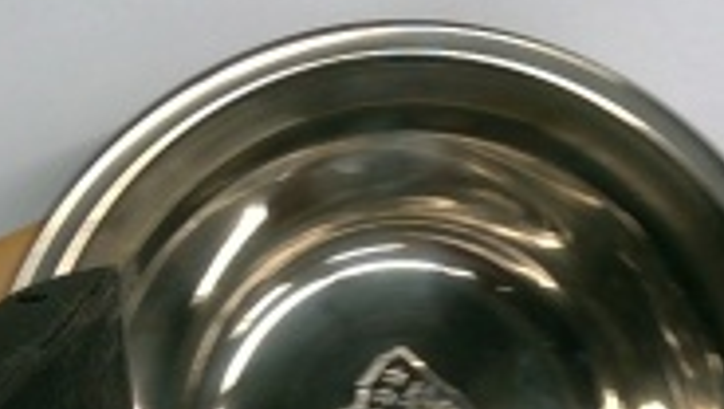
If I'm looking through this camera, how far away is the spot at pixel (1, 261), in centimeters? 17.6
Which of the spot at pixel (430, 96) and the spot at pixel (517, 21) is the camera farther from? spot at pixel (517, 21)
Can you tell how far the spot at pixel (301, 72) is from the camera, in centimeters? 14.8
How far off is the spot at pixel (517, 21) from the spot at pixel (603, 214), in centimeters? 7.1
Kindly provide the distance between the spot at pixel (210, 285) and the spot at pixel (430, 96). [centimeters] 5.4
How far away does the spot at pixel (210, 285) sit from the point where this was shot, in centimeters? 16.3
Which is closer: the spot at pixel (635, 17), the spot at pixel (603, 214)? spot at pixel (603, 214)
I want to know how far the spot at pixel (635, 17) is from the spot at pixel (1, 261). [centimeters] 16.0
